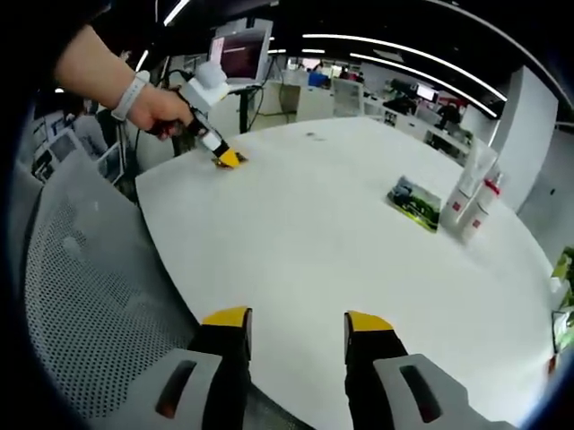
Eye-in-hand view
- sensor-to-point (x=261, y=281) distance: 18 centimetres.
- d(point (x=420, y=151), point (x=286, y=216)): 72 centimetres.
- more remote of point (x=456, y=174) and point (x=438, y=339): Point (x=456, y=174).
